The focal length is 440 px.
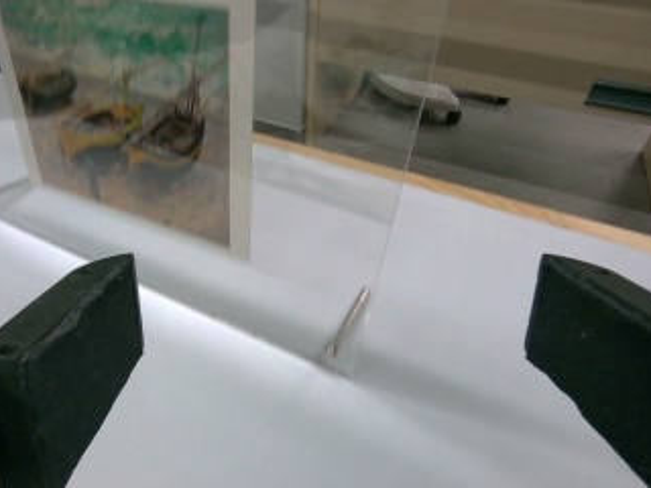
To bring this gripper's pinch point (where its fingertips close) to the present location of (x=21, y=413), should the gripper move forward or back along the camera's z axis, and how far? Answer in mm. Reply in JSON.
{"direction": "back", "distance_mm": 57}

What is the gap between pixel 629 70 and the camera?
1.156 meters

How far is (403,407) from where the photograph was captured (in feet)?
0.807

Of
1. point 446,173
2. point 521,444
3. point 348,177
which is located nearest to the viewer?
point 348,177

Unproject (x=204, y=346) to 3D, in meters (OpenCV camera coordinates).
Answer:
(-0.073, 0.062, 0.263)

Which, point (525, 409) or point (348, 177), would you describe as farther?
point (525, 409)

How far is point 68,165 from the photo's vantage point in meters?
0.273

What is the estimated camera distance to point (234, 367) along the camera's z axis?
0.836 ft

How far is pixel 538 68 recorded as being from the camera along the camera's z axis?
1.234m

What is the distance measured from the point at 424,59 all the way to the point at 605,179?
1.727 meters

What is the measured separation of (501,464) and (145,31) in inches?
10.81

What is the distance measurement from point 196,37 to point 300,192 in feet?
0.274

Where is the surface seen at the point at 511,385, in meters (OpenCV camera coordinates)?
(0.107, 0.082, 0.263)

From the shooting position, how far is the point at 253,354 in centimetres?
26.2

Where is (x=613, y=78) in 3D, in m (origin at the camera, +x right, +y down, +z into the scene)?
(0.737, -0.427, 1.181)

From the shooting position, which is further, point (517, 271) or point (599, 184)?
point (599, 184)

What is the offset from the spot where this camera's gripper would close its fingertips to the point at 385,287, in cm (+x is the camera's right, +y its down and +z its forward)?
(4.0, 2.4, 19.8)

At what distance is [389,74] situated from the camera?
0.174m

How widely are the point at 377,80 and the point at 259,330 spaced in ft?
0.539

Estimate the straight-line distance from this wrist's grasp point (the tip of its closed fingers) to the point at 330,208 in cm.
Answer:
10.5

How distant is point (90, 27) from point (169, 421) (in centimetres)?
20.6

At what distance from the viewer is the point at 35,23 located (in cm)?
22.5

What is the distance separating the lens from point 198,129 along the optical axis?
0.218 metres

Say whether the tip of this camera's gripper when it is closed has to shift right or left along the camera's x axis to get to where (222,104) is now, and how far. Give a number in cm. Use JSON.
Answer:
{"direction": "left", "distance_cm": 5.0}

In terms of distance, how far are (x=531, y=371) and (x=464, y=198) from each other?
18.5 centimetres

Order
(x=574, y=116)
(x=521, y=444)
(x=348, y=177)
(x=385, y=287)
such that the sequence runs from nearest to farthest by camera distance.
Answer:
(x=348, y=177) < (x=521, y=444) < (x=385, y=287) < (x=574, y=116)

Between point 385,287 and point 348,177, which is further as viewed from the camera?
point 385,287
